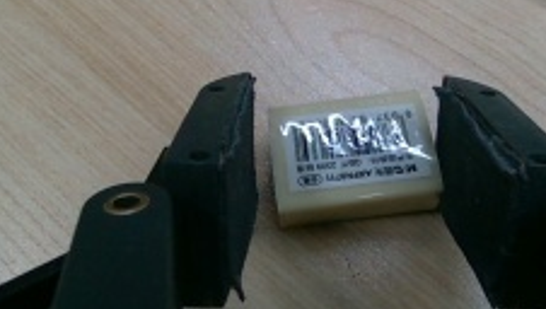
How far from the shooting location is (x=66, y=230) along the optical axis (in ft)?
0.37

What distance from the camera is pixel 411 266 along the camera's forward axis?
105 mm

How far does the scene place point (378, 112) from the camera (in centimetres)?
10.3

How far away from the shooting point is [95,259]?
0.196 ft

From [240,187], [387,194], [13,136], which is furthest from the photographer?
[13,136]

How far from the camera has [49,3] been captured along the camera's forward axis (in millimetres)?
141

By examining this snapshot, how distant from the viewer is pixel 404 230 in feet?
0.35

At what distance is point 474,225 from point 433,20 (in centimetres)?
6.7

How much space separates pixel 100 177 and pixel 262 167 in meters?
0.04

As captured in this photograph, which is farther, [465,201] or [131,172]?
[131,172]

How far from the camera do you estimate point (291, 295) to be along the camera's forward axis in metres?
0.10

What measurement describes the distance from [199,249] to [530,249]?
0.05 metres

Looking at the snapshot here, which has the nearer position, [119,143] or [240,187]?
[240,187]

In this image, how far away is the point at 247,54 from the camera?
129 mm

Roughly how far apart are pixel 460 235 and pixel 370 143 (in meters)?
0.02

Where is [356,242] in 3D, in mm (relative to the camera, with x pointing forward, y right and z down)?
(108, 17, 18)

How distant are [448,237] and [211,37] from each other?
0.07 metres

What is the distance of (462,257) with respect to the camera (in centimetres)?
10.5

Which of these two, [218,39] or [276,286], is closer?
[276,286]

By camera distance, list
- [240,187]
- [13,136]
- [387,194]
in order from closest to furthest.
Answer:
[240,187], [387,194], [13,136]

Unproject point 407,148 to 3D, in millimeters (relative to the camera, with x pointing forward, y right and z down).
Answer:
(93, 24, -1)

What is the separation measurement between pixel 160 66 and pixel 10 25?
4.4cm

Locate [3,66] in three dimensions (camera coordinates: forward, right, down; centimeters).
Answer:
(13.3, -6.7, -2.2)
